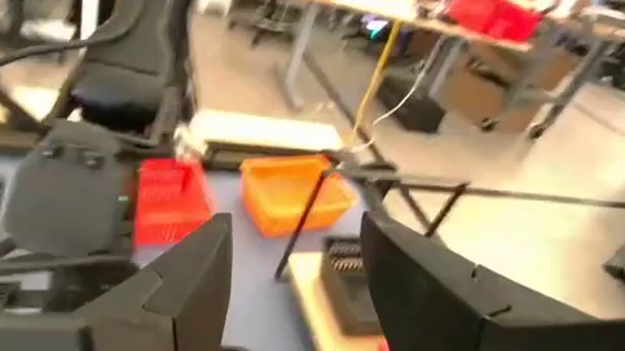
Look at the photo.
> State the distance between the gripper fingertips and the black basket @ [340, 268]. Use a full sentence.
Measured at the fingertips, my distance to the black basket @ [340, 268] is 39.1 centimeters.
